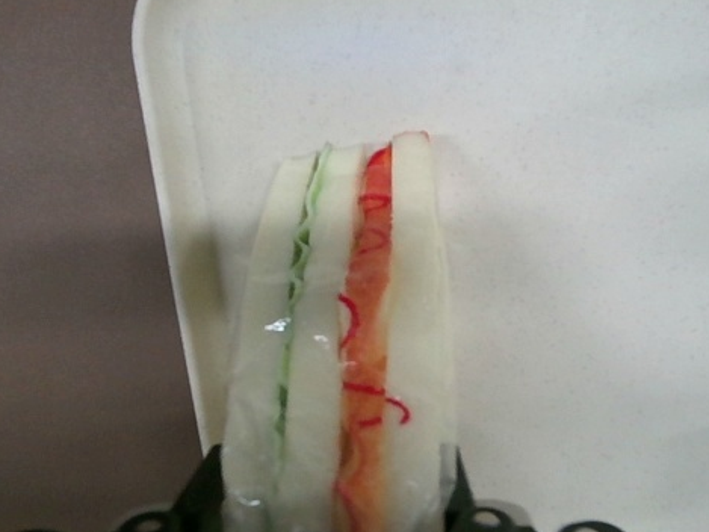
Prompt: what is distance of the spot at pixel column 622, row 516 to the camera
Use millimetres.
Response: Looks like 193 mm.

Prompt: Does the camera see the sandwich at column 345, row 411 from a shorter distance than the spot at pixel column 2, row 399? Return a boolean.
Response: True

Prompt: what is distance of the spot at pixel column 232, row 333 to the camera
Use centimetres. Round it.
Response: It's roughly 20 cm from the lens.

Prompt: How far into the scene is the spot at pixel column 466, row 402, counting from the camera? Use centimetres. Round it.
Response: About 19 cm from the camera.

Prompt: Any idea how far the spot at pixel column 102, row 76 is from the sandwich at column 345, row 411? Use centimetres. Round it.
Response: It comes to 14 cm.

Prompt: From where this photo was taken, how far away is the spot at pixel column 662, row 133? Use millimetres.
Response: About 168 mm from the camera.

